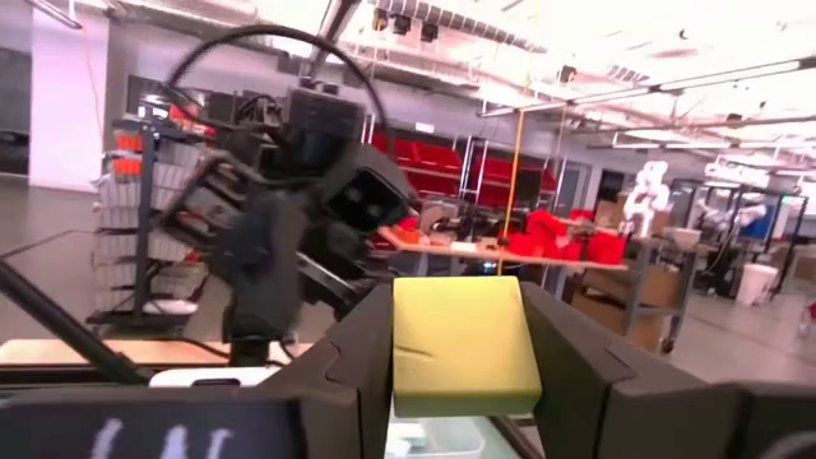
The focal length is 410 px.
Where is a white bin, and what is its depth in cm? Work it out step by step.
Position in the image: (757, 273)
Edges: (752, 303), (761, 266)
Size in the image = √((761 − 752)² + (303 − 266)²) = 38 px
Physical size ≈ 48.8 cm
Distance from the camera = focal length × physical size ÷ size in the image = 410 × 48.8 ÷ 38 = 526.5 cm
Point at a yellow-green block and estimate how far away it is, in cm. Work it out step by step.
Position in the image: (466, 370)
Edges: (466, 277), (466, 415)
Size in the image = 415 − 277 = 138 px
Physical size ≈ 3.0 cm
Distance from the camera = focal length × physical size ÷ size in the image = 410 × 3.0 ÷ 138 = 8.9 cm
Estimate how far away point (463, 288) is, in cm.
9.6
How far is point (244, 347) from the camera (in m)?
0.577
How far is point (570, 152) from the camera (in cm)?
496.7
